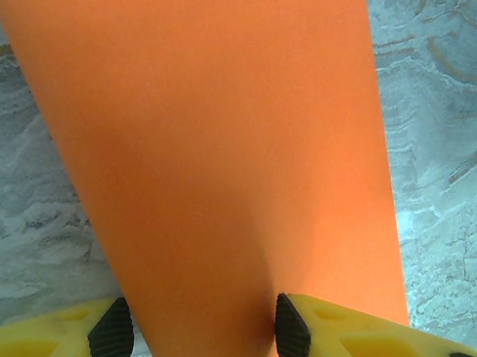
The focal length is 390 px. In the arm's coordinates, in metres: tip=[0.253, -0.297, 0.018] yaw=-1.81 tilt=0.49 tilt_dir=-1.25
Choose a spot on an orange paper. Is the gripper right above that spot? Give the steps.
Orange paper: at (199, 68)
Going straight down, the gripper lands at: (198, 313)
Offset right in the image ≈ 0.001 m
Offset up in the image ≈ 0.058 m
Image right, in the arm's axes = (cos(yaw), sin(yaw)) = (cos(-1.81), sin(-1.81)) = (-0.237, -0.972)
Image up, in the arm's axes = (-sin(yaw), cos(yaw)) = (0.972, -0.237)
Move = offset right · image right + offset up · image up = 0.001 · (-0.237, -0.972) + 0.058 · (0.972, -0.237) = (0.056, -0.015) m
Target = tip + move = (0.253, -0.297) + (0.056, -0.015) = (0.309, -0.312) m
Distance to move = √(0.056² + (-0.015)²) = 0.058 m
Lined up (within 0.02 m)? 0.058 ≥ 0.02, so no
